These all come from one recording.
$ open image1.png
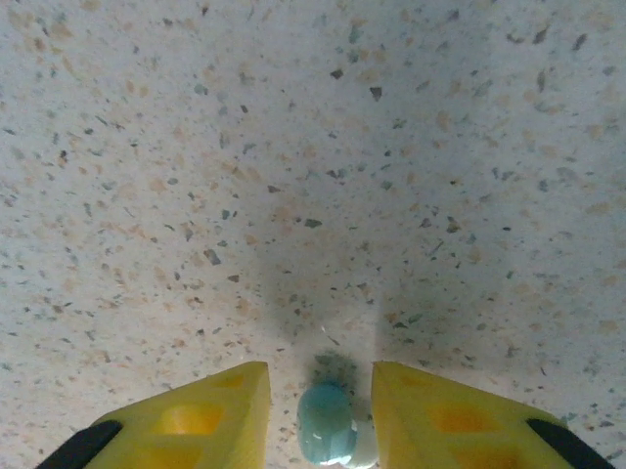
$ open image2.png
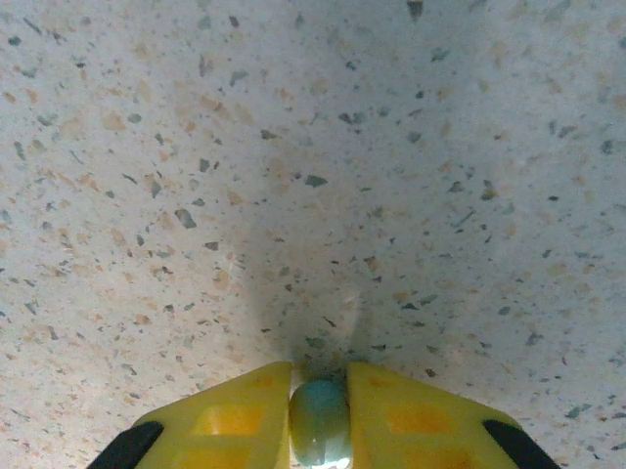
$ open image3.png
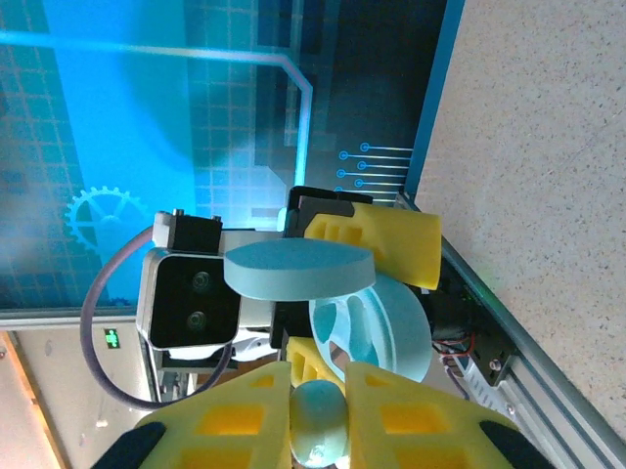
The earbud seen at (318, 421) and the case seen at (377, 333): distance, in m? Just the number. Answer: 0.031
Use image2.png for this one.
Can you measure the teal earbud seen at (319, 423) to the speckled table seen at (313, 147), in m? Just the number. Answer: 0.059
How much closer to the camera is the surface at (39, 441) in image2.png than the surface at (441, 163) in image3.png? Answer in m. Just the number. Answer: 0.493
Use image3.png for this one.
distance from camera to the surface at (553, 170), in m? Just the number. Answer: 0.396
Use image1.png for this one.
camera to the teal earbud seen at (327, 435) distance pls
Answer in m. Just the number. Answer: 0.093
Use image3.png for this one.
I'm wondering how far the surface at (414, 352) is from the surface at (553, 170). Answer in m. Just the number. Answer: 0.380
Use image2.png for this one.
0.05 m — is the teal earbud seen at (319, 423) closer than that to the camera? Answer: no
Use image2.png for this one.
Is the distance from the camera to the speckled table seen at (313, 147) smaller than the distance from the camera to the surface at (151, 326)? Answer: yes
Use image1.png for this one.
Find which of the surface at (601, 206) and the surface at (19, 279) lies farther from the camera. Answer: surface at (19, 279)
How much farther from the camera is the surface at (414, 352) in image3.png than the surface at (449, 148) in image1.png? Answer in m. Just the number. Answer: 0.029
